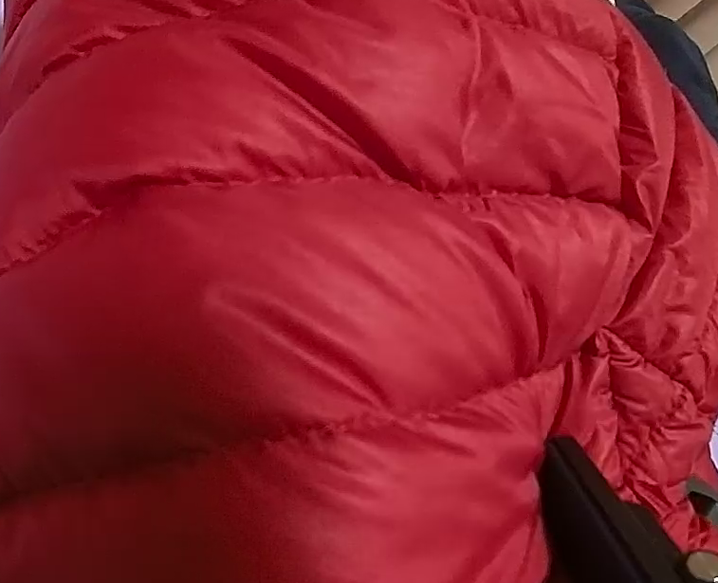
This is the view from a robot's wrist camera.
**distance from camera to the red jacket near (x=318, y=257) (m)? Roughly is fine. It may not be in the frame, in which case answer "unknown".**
0.07

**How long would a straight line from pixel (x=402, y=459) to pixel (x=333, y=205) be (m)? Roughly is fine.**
0.03

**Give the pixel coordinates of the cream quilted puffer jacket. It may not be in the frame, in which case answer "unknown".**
unknown

